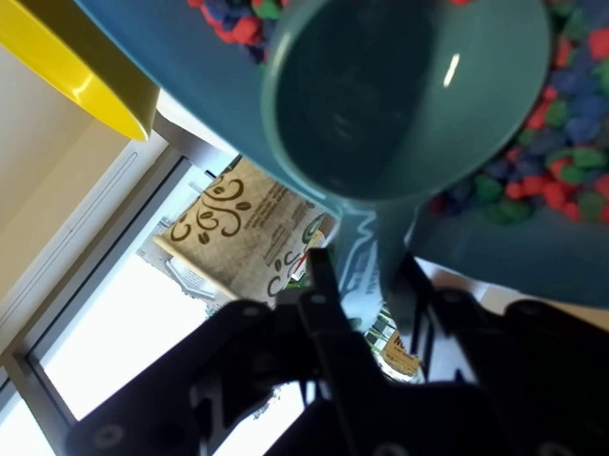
What's the distance from my viewpoint to pixel 440,217, in cm?
Approx. 15.0 cm

Work out how far the blue-green scoop at 402,139 is from the camera's viewpoint. (Unit: cm)
Approx. 13.3 cm

how far between pixel 440,217 and the blue-green scoop at 402,139
(Unit: cm)
Approx. 3.1 cm

Pixel 107,234 is how far from pixel 120,327, in cm?
Approx. 38.1 cm

What's the as-the-crow-flies distance from pixel 205,259 to pixel 65,389, in cm?
Approx. 158.4 cm

Please tell me the depth of pixel 56,116 as seen from the camera. (Unit: cm)
Approx. 155.3 cm

How far is pixel 56,116 away from pixel 341,406, in cm?
Approx. 175.7 cm

Is it pixel 205,259 or pixel 341,406 that's farther from the camera?
Pixel 205,259

